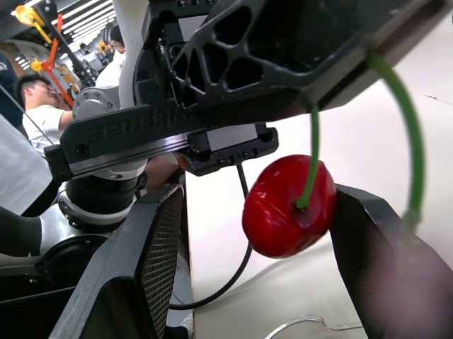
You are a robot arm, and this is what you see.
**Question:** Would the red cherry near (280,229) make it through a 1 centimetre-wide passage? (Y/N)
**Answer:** N

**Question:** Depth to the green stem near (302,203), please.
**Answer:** About 7.2 centimetres

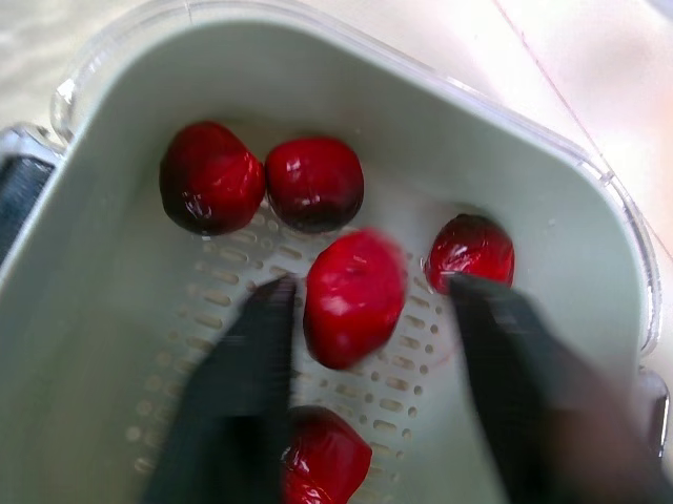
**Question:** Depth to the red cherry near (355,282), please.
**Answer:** About 9.1 centimetres

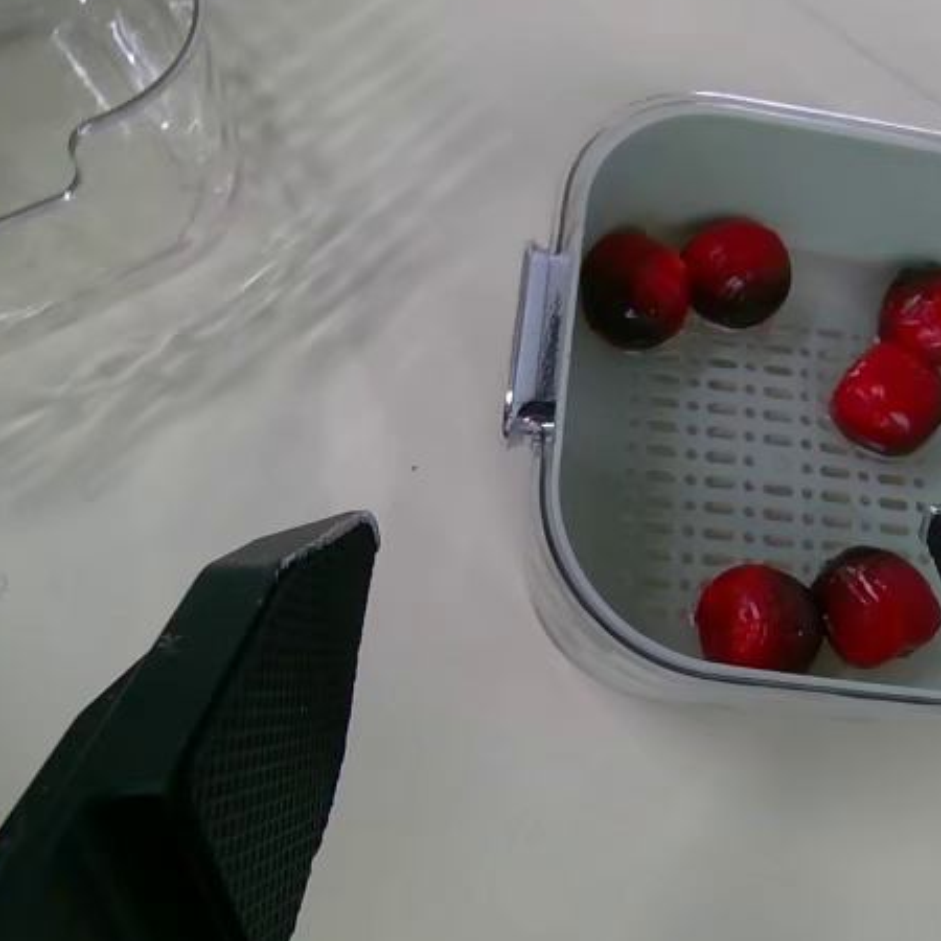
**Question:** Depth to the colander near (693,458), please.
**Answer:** About 24.0 centimetres

